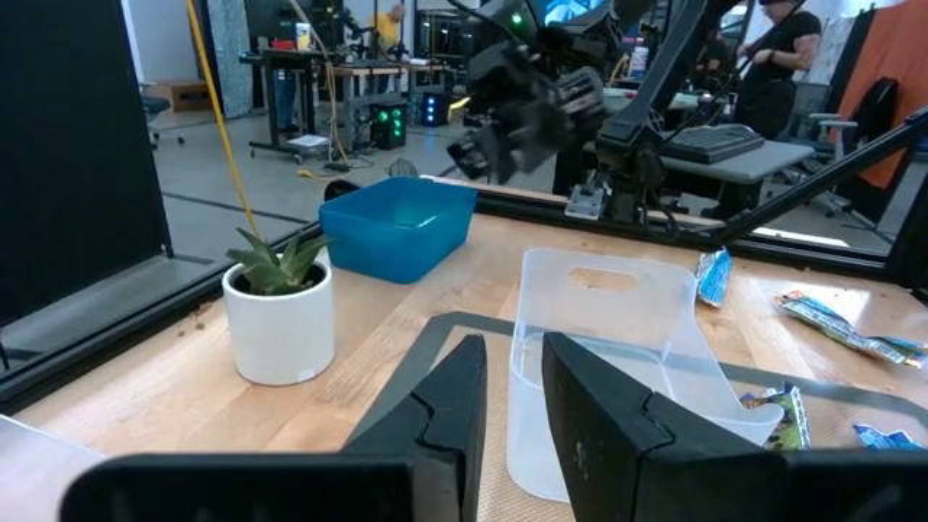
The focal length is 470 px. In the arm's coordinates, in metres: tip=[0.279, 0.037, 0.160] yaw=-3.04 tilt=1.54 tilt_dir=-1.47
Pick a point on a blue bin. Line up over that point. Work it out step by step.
Blue bin: pixel (384, 248)
Spot straight below the gripper: below the picture
Error right in the picture ~ -0.090 m
Error up in the picture ~ 0.385 m
Picture right, in the arm's axes = (cos(yaw), sin(yaw)) = (cos(-3.04), sin(-3.04)) = (-0.995, -0.101)
Picture up, in the arm's axes = (-sin(yaw), cos(yaw)) = (0.101, -0.995)
Move = error right * picture right + error up * picture up = -0.090 * (-0.995, -0.101) + 0.385 * (0.101, -0.995) = (0.128, -0.374) m
Goal = tip + move = (0.279, 0.037) + (0.128, -0.374) = (0.407, -0.337) m
Distance to move = sqrt(0.128**2 + (-0.374)**2) = 0.395 m
Lined up already (within 0.02 m)? 0.395 >= 0.02, so no
